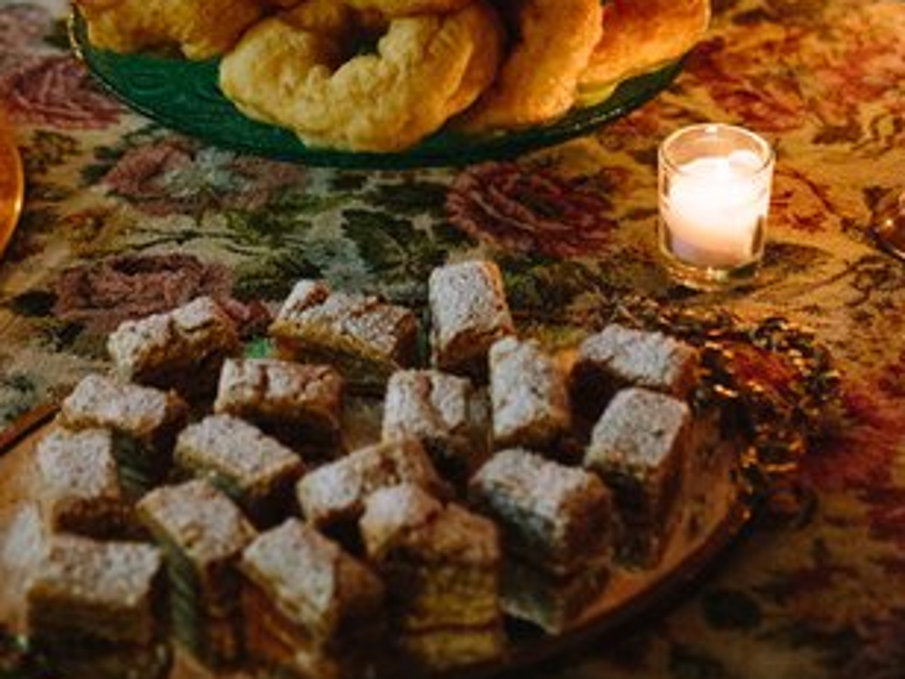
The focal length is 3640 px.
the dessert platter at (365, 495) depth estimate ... 4 ft.
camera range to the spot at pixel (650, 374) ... 5 ft.
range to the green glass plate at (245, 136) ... 5 ft.
